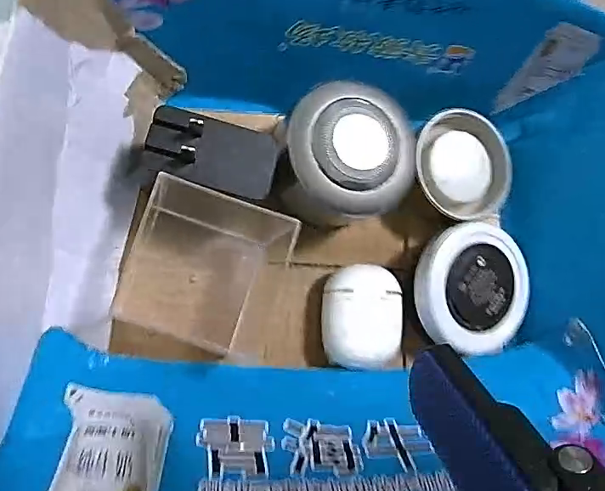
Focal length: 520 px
In this image, the spot at (499, 216) is behind the spot at (302, 214) by roughly 5.4 centimeters.
The spot at (84, 246) is at a depth of 23.5 centimeters.
The Euclidean distance from the spot at (65, 179) to the spot at (401, 363) measures 20.4 centimeters.
In the real scene, the spot at (84, 246) and the spot at (139, 136) are separated by 6.5 centimeters, point to point.
